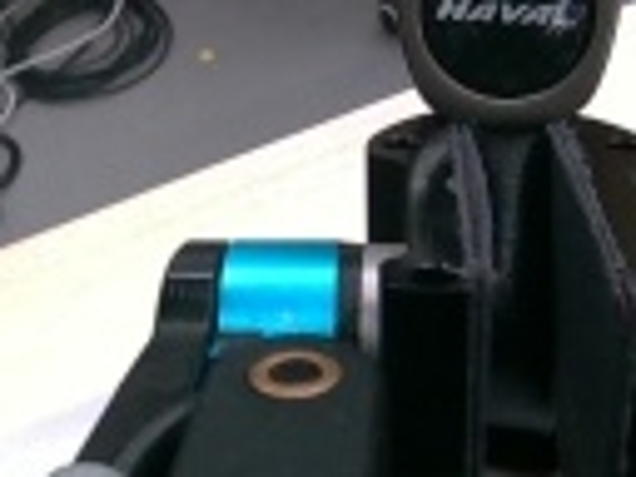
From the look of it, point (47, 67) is 148 cm from the camera.
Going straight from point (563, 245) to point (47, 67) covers 146 cm.
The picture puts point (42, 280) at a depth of 33 cm.
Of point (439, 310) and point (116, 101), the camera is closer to point (439, 310).
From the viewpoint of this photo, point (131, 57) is 147 cm away.
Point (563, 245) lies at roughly 9 cm from the camera.
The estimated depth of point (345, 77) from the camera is 139 cm.
